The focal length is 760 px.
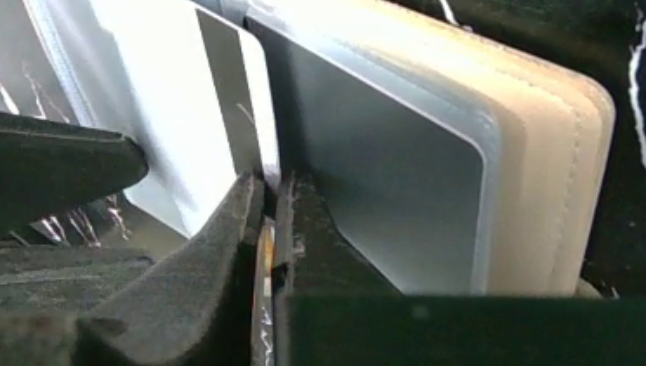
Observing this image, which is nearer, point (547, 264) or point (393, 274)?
point (547, 264)

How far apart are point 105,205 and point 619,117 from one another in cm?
22.0

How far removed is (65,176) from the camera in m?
0.190

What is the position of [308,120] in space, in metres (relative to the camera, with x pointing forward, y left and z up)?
(0.140, 0.003, 0.012)

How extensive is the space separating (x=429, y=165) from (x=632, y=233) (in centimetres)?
3.2

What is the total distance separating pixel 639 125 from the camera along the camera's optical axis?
9.8 centimetres

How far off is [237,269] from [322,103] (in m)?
0.047

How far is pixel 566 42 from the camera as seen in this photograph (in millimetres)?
97

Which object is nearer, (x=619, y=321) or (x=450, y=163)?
(x=619, y=321)

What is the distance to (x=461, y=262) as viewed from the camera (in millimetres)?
134

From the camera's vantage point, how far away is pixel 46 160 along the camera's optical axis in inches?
7.24

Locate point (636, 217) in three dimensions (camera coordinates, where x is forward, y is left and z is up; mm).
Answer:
(108, -44, -5)

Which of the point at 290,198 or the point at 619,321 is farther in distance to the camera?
the point at 290,198

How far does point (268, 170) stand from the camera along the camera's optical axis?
0.161m

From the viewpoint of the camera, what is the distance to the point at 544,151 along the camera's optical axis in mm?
107

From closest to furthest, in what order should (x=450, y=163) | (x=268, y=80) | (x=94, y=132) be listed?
(x=450, y=163) < (x=268, y=80) < (x=94, y=132)

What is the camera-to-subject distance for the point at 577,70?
0.325 ft

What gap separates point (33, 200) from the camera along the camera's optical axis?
0.194 metres

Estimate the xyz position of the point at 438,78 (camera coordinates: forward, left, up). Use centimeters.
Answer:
(11.1, -1.7, 1.6)

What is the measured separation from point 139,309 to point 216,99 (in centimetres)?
8.4

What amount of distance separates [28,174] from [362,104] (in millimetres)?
100

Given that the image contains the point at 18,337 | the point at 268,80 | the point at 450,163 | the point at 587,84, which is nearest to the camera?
the point at 18,337
